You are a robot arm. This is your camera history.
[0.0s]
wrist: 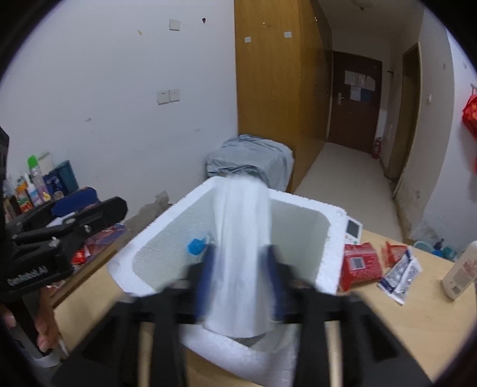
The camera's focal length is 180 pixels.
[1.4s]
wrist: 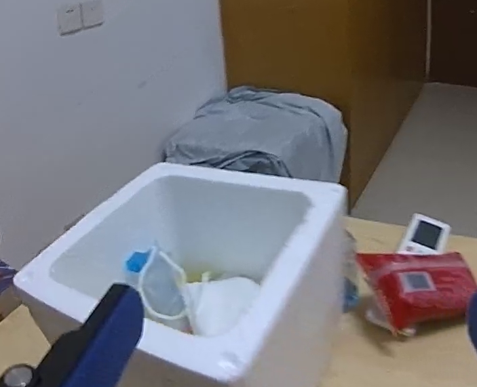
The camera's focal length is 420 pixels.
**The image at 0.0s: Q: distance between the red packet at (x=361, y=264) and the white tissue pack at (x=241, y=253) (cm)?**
22.3

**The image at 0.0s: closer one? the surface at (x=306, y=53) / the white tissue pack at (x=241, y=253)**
white tissue pack at (x=241, y=253)

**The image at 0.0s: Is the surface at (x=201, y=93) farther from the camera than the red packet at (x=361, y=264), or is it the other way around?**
surface at (x=201, y=93)

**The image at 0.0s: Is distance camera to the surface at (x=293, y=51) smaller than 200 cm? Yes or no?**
yes

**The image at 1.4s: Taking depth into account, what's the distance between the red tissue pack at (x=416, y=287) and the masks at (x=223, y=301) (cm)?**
17.0

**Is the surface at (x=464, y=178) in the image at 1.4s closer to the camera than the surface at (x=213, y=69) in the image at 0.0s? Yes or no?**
no

